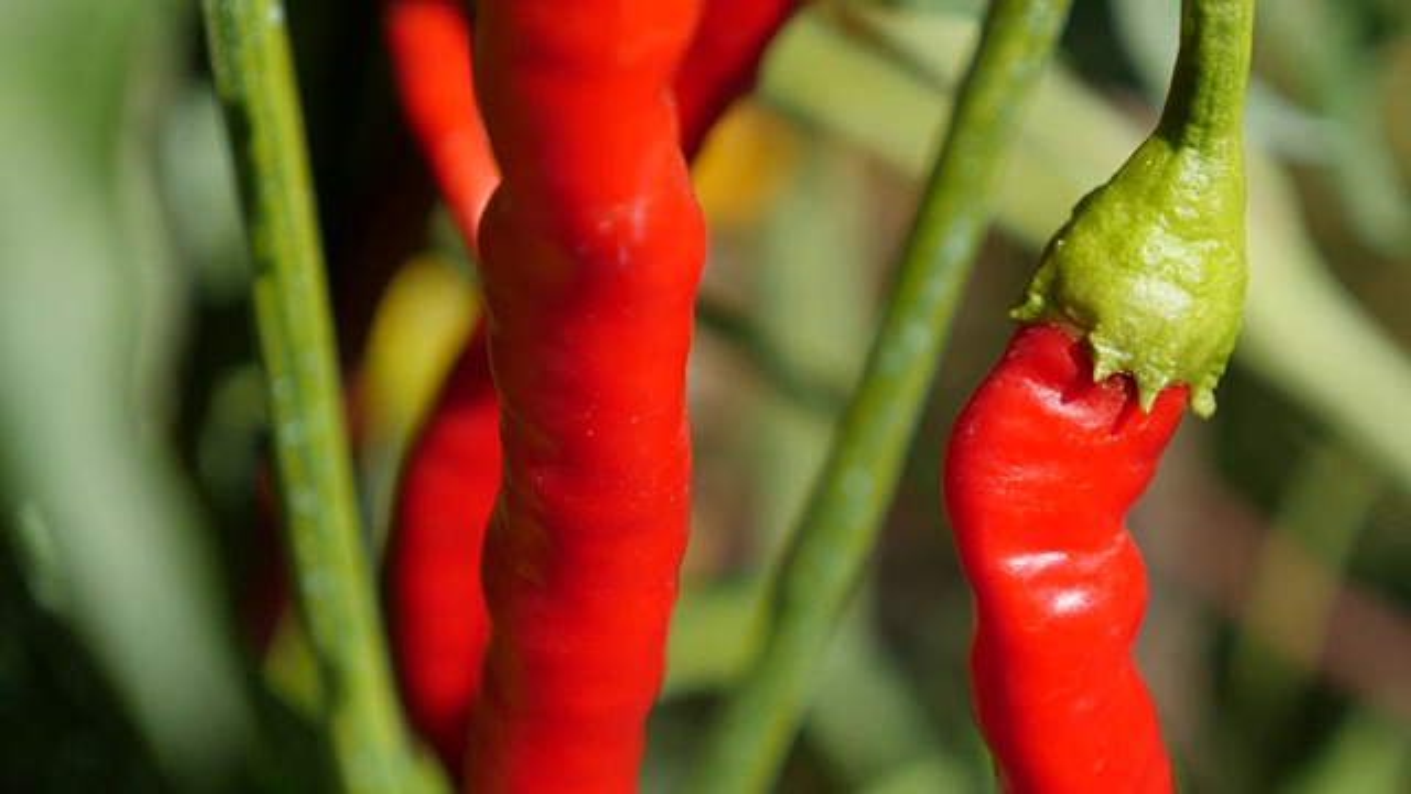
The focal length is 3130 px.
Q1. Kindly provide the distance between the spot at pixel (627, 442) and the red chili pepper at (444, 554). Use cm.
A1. around 5.6 centimeters

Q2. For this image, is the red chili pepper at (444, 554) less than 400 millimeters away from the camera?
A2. yes

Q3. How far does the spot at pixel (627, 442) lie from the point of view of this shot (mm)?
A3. around 199 millimeters

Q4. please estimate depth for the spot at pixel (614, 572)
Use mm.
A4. around 207 millimeters

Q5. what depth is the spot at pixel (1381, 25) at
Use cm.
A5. around 30.3 centimeters

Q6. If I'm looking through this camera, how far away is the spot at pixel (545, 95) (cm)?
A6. around 18.2 centimeters

